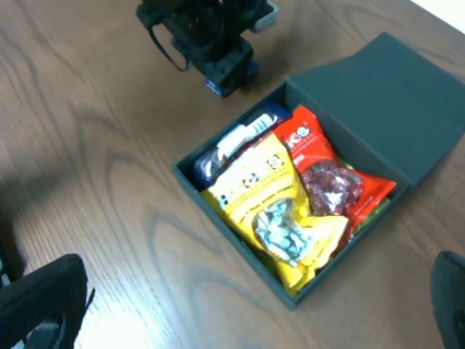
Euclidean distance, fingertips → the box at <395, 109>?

44.4 centimetres

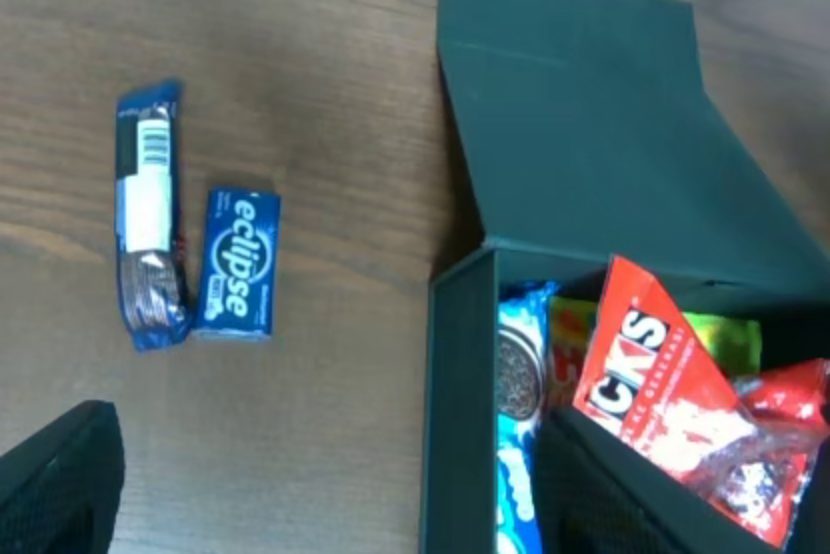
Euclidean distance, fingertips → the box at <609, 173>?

30.8 centimetres

